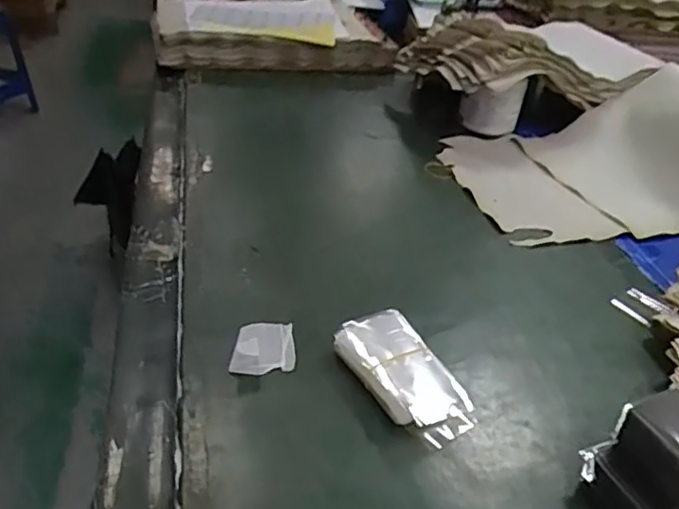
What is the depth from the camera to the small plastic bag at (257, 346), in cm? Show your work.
Opposite edges: (231, 354), (296, 354)
True size across the line of sight: about 5.7 cm
Apparent size = 296 - 231 = 65 px
Focal length: about 620 px
Distance from the camera = focal length * true size / apparent size = 620 * 5.7 / 65 = 54.4 cm
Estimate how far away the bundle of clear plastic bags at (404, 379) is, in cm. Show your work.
Opposite edges: (356, 319), (456, 437)
True size across the line of sight: about 13.3 cm
Apparent size = sqrt((456 - 356)^2 + (437 - 319)^2) = 155 px
Distance from the camera = focal length * true size / apparent size = 620 * 13.3 / 155 = 53.2 cm
